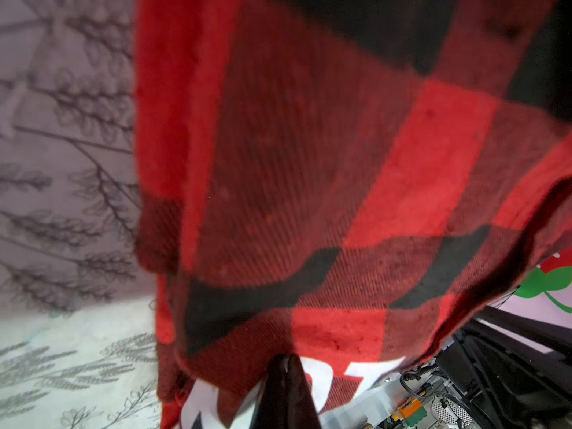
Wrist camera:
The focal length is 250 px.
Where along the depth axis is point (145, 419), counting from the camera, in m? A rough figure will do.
Approximately 0.13 m.
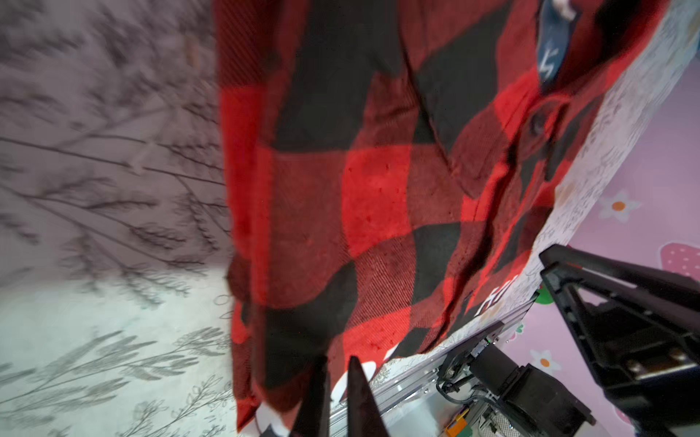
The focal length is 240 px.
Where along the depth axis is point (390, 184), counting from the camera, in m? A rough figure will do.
Approximately 0.09 m.
